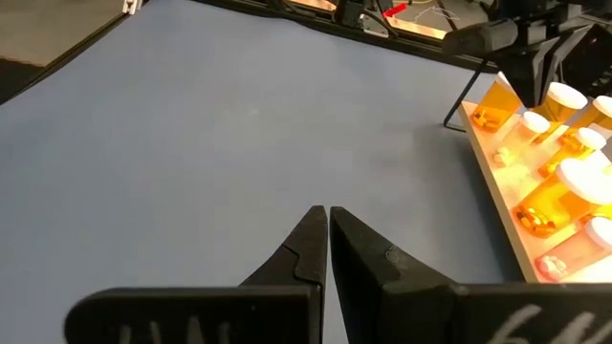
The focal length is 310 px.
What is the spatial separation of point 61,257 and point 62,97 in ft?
0.671

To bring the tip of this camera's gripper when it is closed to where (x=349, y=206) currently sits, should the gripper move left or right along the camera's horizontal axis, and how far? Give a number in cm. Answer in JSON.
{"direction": "right", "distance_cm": 3.6}

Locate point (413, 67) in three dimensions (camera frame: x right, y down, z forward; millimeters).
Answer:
(204, -193, 581)

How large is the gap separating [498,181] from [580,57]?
3.553m

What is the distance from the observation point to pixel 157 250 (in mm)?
252

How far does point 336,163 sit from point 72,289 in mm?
265

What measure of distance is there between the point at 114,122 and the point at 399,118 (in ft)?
1.202

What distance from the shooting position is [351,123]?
0.421m

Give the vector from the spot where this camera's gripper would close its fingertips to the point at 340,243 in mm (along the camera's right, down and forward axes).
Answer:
(0, 2, -22)

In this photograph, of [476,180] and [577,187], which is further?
[476,180]

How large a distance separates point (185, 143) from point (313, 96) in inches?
7.72

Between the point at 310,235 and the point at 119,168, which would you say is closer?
the point at 310,235

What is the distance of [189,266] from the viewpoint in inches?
9.84

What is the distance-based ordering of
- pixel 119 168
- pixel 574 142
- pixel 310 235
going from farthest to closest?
pixel 574 142 → pixel 119 168 → pixel 310 235

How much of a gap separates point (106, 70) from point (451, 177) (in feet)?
1.503

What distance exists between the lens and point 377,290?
2.44 inches

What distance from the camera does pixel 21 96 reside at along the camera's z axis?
0.334m

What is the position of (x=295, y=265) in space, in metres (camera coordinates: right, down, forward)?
(-0.002, 0.020, 0.066)

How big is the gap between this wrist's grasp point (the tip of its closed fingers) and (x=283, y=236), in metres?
0.184

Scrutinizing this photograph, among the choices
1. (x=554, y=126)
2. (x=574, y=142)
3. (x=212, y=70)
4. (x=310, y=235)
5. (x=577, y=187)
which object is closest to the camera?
(x=310, y=235)

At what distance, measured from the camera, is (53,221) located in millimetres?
251

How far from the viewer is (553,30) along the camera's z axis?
281 mm

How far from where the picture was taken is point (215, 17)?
0.559 meters

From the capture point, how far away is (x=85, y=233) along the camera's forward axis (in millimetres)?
250

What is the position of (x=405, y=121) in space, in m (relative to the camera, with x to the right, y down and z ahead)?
(0.147, -0.070, 0.451)

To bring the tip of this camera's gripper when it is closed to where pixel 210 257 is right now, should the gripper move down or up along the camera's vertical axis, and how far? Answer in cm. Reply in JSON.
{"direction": "down", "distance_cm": 5.4}
